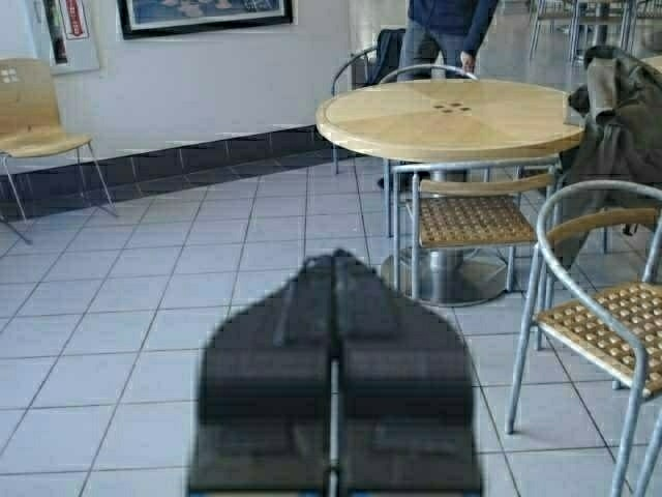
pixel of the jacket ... [610, 113]
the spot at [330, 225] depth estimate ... 296 cm.
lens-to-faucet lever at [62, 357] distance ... Not visible.
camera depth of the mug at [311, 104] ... Not found.
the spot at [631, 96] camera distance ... 196 cm.
